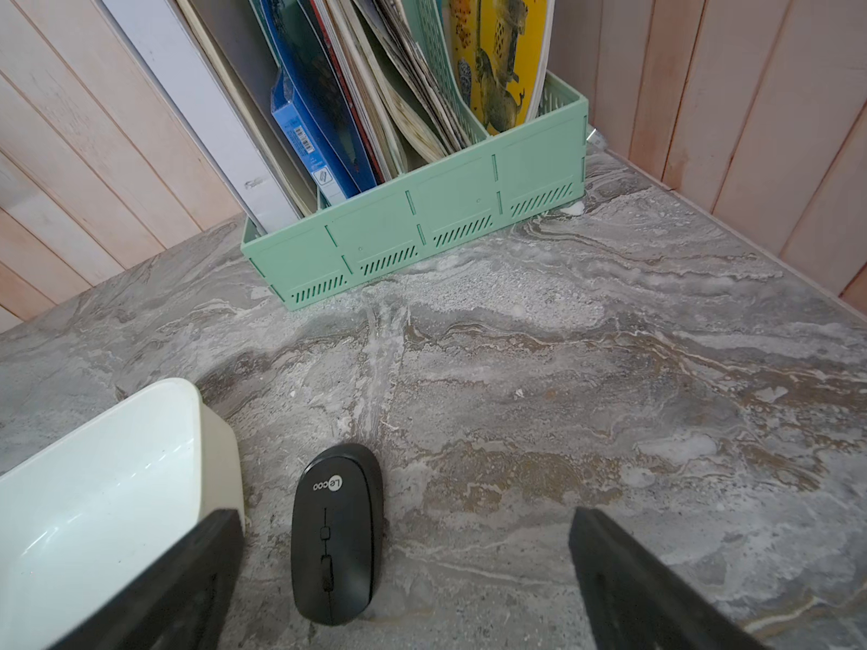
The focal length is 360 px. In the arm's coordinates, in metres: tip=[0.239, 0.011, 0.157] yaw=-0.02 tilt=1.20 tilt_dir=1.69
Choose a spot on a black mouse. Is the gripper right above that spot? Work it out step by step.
Black mouse: pixel (337, 506)
Where the gripper would land: (502, 598)
Error right in the image ≈ -0.092 m
Error up in the image ≈ 0.044 m
Image right, in the arm's axes = (cos(yaw), sin(yaw)) = (cos(-0.02), sin(-0.02)) = (1.000, -0.020)
Image up, in the arm's axes = (-sin(yaw), cos(yaw)) = (0.020, 1.000)
Move = error right × image right + error up × image up = -0.092 × (1.000, -0.020) + 0.044 × (0.020, 1.000) = (-0.091, 0.046) m
Target = tip + move = (0.239, 0.011) + (-0.091, 0.046) = (0.148, 0.057) m
Length of the move = √((-0.091)² + 0.046²) = 0.102 m
Lined up (within 0.02 m)? 0.102 ≥ 0.02, so no
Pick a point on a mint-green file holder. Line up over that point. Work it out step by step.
Mint-green file holder: pixel (518, 174)
Where the gripper would land: (502, 598)
Error right in the image ≈ 0.069 m
Error up in the image ≈ 0.291 m
Image right, in the arm's axes = (cos(yaw), sin(yaw)) = (cos(-0.02), sin(-0.02)) = (1.000, -0.020)
Image up, in the arm's axes = (-sin(yaw), cos(yaw)) = (0.020, 1.000)
Move = error right × image right + error up × image up = 0.069 × (1.000, -0.020) + 0.291 × (0.020, 1.000) = (0.075, 0.290) m
Target = tip + move = (0.239, 0.011) + (0.075, 0.290) = (0.314, 0.301) m
Length of the move = √(0.075² + 0.290²) = 0.300 m
Already lined up (within 0.02 m)? 0.300 ≥ 0.02, so no
